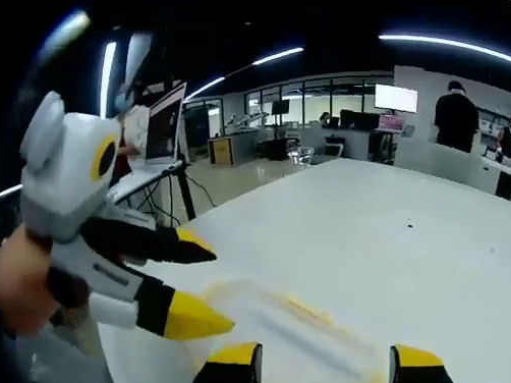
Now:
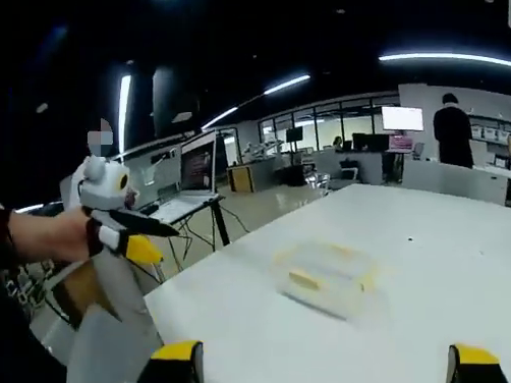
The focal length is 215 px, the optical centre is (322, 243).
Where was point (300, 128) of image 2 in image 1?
[287, 102]
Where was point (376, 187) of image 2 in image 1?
[364, 164]
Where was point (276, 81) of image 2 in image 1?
[266, 52]
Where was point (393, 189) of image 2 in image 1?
[384, 168]
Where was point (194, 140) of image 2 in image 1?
[163, 100]
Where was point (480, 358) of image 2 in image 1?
on the gripper
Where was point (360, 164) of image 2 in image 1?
[346, 141]
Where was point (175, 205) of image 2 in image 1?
[136, 175]
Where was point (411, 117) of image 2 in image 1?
[406, 98]
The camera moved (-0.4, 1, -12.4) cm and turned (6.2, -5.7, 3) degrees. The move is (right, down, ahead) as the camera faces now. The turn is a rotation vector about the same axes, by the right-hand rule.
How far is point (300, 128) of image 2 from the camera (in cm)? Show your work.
Same point in image 1: (287, 102)
Lens distortion: too large to triangulate
Depth by eye: about 429.9 cm
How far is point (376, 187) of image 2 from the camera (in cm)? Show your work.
Same point in image 1: (364, 164)
Lens distortion: small
With the camera's turn undone = (364, 164) rotated by (-6.2, 5.7, -3) degrees = (381, 185)
Shift in x = 381 - 376 = 5 px, too small to triangulate
Depth by eye: about 115.5 cm
